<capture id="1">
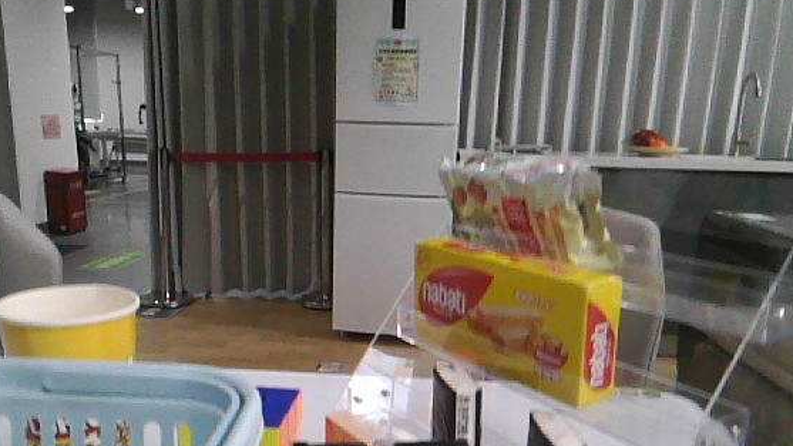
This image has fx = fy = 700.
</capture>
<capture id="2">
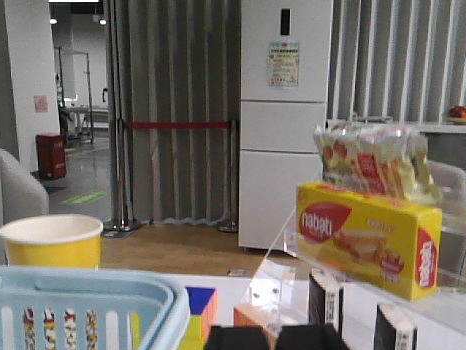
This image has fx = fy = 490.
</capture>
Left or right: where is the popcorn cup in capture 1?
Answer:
left
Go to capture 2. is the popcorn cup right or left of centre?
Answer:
left
